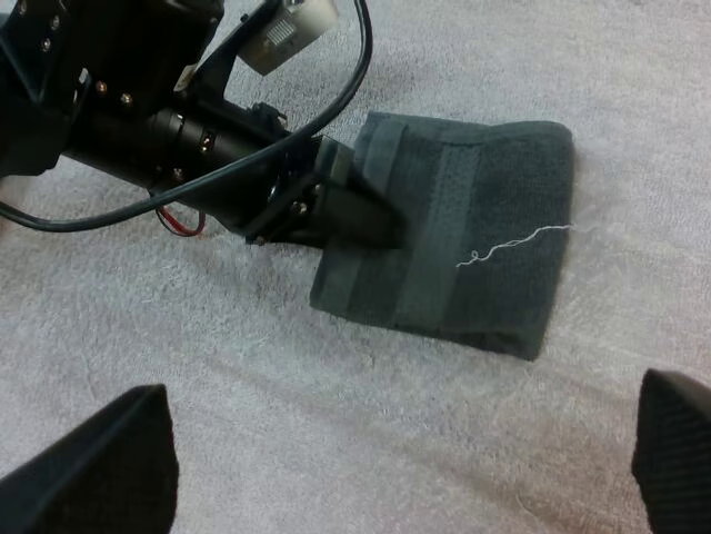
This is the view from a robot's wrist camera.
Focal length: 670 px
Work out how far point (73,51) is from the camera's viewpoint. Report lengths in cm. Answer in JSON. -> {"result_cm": 27.2}
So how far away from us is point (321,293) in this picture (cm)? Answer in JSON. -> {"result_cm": 42.7}
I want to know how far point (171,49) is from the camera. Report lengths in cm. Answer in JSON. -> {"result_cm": 29.3}
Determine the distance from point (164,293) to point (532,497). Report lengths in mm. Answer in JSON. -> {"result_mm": 277}
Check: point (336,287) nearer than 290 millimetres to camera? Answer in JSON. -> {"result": false}
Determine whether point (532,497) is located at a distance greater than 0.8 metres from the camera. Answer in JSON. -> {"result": false}
